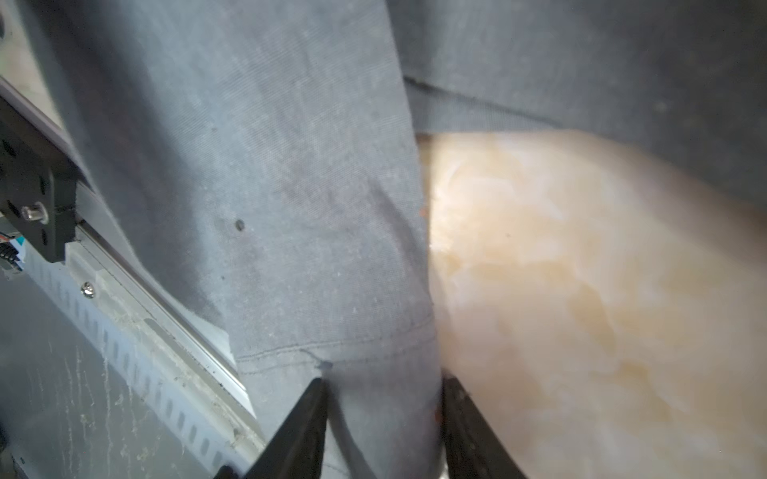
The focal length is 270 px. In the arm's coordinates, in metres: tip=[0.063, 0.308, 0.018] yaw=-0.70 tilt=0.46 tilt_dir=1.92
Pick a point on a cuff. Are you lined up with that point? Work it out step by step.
Cuff: pixel (381, 418)
Spot straight below the gripper: (378, 394)
Error right in the image ≈ 0.004 m
Error up in the image ≈ -0.003 m
Image right, in the arm's axes = (cos(yaw), sin(yaw)) = (cos(-0.70), sin(-0.70)) = (0.765, -0.644)
Image up, in the arm's axes = (-sin(yaw), cos(yaw)) = (0.644, 0.765)
Move = error right * image right + error up * image up = 0.004 * (0.765, -0.644) + (-0.003) * (0.644, 0.765) = (0.001, -0.005) m
New position = tip + move = (0.063, 0.308) + (0.001, -0.005) = (0.064, 0.303) m
Length of the move = sqrt(0.001^2 + (-0.005)^2) = 0.005 m
Lined up (within 0.02 m)? 0.005 < 0.02, so yes
